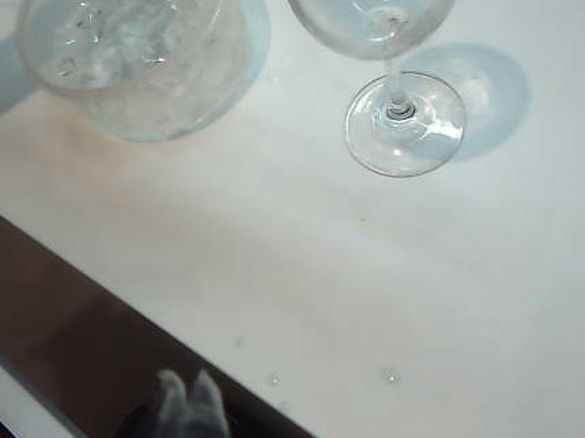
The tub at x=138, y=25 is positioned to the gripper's left.
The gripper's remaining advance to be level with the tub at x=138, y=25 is 37 centimetres.
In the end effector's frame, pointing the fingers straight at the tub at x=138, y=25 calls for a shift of 8 centimetres left and 8 centimetres down.
